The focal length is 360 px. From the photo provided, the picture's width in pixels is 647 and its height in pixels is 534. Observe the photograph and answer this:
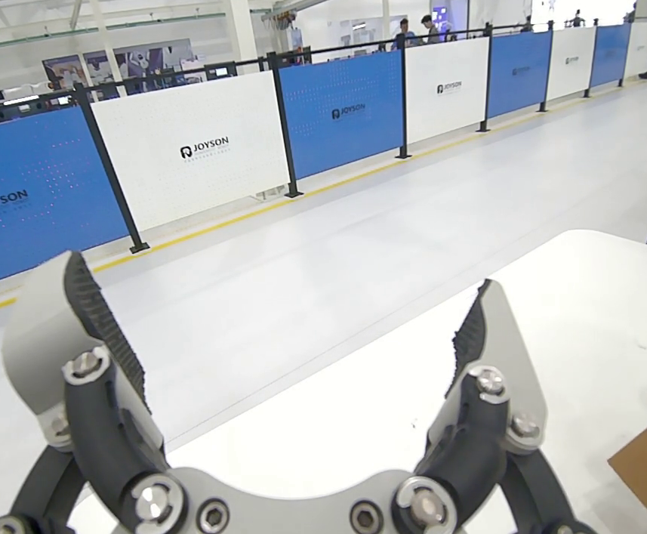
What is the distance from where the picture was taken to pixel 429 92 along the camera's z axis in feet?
12.27

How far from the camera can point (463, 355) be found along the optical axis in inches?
3.92

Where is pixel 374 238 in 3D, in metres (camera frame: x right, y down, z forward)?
(0.321, -0.183, 2.357)

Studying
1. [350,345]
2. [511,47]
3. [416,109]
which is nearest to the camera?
[350,345]

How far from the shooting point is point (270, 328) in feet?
5.51

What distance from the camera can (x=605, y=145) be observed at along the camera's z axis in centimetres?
345.2

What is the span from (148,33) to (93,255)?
15.655 feet

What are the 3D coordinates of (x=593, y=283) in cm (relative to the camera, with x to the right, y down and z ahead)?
(43.9, 2.7, 61.4)

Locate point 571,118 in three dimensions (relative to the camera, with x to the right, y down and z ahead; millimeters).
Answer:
(2956, -1768, 4458)

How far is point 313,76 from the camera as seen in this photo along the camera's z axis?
300.5cm

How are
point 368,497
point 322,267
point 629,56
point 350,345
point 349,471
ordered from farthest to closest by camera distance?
point 629,56 → point 322,267 → point 350,345 → point 349,471 → point 368,497

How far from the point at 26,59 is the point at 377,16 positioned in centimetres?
579.1

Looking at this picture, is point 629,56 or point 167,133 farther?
point 629,56

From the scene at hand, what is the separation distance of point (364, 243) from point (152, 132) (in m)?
1.68

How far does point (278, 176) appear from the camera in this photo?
3.17 m

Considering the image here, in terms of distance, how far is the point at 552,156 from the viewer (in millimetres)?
3360

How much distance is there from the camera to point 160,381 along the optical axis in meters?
1.45

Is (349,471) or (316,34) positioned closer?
(349,471)

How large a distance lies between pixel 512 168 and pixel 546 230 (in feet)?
4.04

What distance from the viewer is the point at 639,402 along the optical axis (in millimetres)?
413

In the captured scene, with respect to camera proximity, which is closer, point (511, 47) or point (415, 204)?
point (415, 204)

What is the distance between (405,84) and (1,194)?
11.329 ft

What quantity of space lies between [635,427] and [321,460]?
333 millimetres
